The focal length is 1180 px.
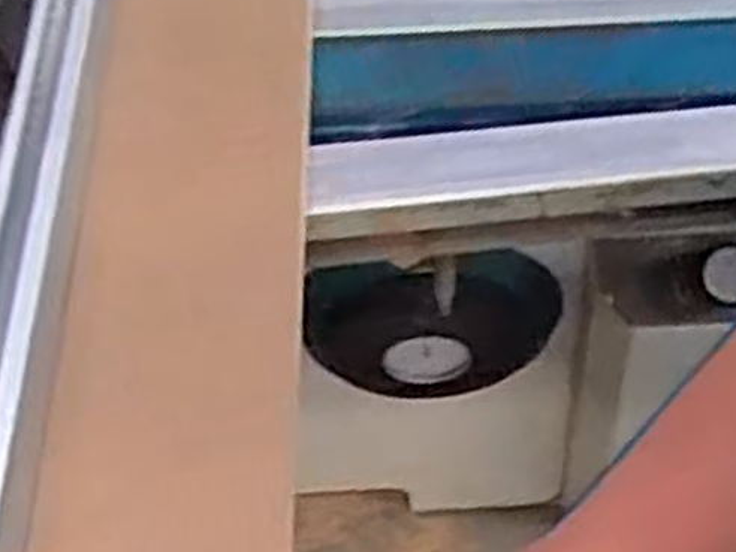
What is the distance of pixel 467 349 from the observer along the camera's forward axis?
3.444ft

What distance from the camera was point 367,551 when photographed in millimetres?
1479

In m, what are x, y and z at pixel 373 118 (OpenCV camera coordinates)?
(0.003, -0.097, 0.732)

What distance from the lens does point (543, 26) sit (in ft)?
2.437

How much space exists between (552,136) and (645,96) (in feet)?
0.222

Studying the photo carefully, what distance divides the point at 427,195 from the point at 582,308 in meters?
0.430

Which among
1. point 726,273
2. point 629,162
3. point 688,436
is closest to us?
point 688,436

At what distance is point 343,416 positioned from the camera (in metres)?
1.194

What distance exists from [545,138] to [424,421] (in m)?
0.524

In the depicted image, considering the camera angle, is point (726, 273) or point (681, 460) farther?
point (726, 273)

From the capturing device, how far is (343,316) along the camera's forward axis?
101.1cm

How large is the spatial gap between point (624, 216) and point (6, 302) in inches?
13.94

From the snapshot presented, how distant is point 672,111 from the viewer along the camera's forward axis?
0.699 metres

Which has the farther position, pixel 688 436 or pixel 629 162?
pixel 629 162

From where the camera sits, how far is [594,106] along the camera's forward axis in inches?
27.74

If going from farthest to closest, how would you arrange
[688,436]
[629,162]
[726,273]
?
[726,273] > [629,162] > [688,436]

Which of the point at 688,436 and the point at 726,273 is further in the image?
the point at 726,273

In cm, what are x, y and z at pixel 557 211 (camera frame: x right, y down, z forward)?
(11.3, -3.8, 70.1)

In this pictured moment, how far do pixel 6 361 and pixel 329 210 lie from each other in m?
0.194

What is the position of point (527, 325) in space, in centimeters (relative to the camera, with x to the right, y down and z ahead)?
(14.4, 4.4, 106.3)

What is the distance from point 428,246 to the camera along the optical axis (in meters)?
0.728

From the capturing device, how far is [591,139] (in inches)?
27.10

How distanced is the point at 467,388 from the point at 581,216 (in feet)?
1.399
